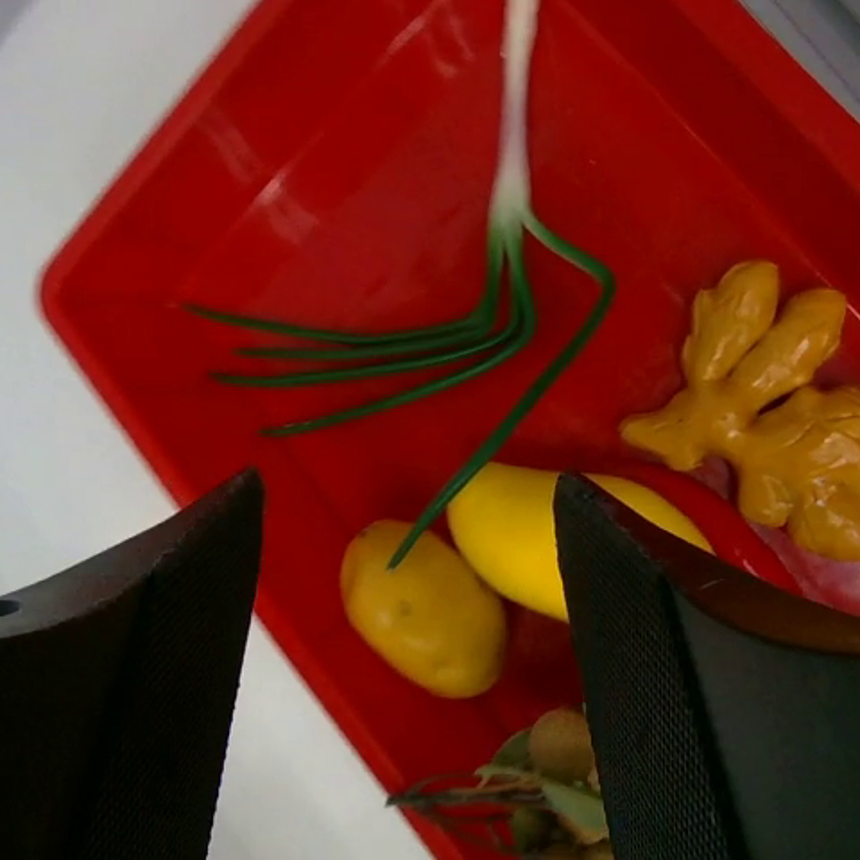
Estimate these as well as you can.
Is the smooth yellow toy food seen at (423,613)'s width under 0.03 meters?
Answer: No.
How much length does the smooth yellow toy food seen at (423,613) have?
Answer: Roughly 0.092 meters.
